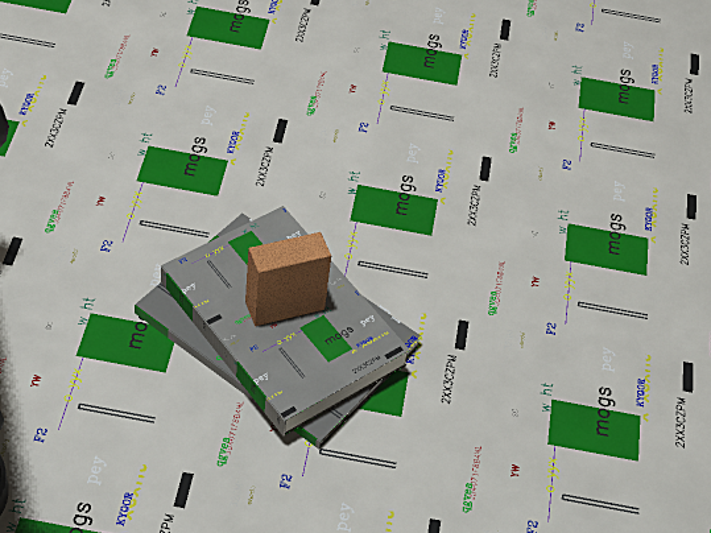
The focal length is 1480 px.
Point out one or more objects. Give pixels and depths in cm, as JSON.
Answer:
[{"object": "book", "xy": [286, 350], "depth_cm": 146.3}, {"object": "box", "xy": [288, 279], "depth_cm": 143.3}]

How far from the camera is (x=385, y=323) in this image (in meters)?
1.494

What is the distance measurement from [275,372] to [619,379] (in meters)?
0.362

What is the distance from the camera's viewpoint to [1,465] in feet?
4.478

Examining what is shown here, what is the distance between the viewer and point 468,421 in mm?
1482

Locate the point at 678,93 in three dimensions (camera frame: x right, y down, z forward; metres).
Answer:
(0.395, -0.212, 1.805)

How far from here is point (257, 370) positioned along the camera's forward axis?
1.445m

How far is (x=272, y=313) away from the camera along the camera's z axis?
1469mm

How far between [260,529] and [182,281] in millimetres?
273

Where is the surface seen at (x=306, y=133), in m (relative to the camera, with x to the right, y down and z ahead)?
(-0.056, -0.153, 1.704)

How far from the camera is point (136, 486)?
4.600ft

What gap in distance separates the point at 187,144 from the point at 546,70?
0.455 m

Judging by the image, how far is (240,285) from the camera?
1507 millimetres

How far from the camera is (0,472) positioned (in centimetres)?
135.8
